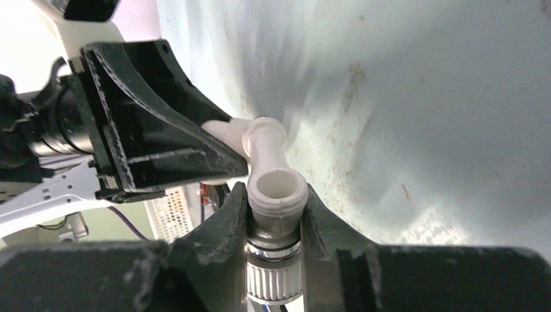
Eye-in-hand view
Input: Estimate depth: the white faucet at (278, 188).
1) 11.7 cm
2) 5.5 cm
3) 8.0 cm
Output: 1
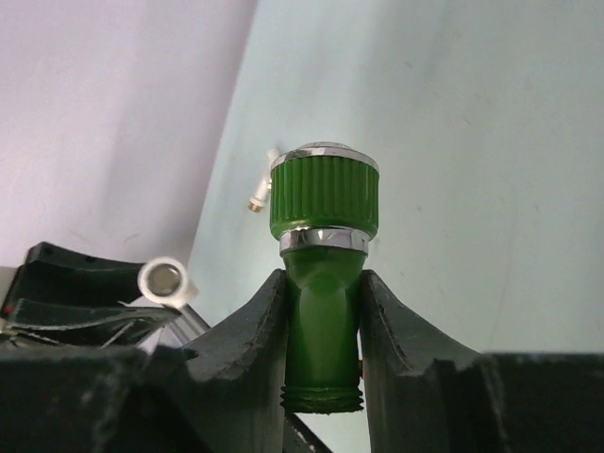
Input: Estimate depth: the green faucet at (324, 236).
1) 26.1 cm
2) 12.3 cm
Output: 2
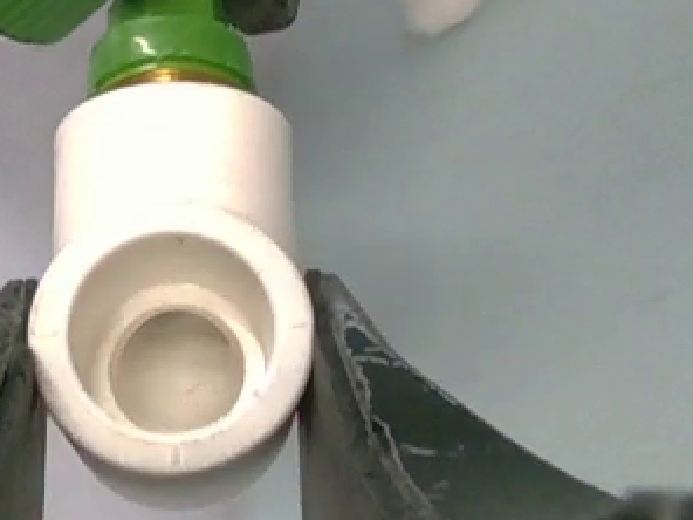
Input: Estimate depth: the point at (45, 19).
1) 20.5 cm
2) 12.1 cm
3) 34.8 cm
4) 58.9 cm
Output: 1
